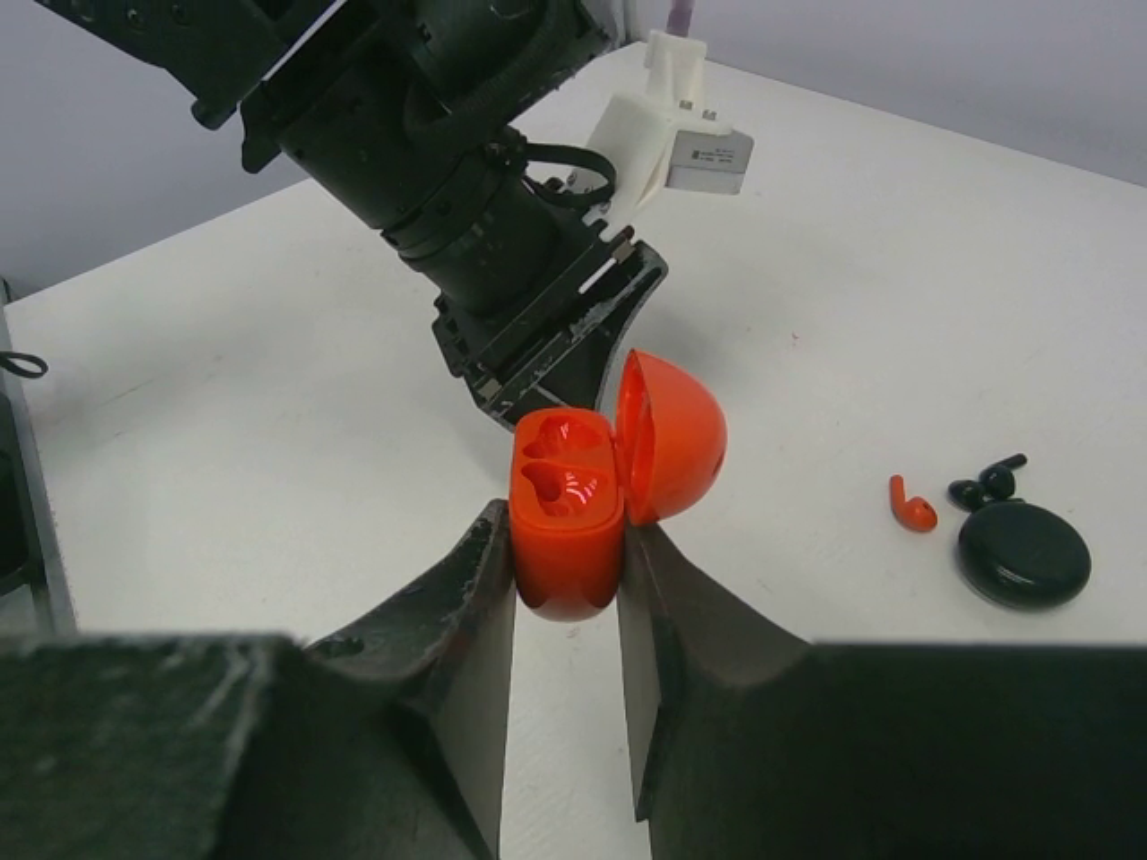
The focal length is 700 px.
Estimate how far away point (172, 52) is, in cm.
20.1
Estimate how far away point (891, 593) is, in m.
0.301
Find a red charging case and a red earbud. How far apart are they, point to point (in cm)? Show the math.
Red charging case: at (583, 473), depth: about 13.1 cm
Red earbud: at (914, 511), depth: about 31.8 cm
Offset across the image: about 15.6 cm
Depth offset = 31.8 - 13.1 = 18.7 cm
Distance = sqrt(offset across the image^2 + depth offset^2) = sqrt(15.6^2 + 18.7^2) = 24.4 cm
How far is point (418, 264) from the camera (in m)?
0.276
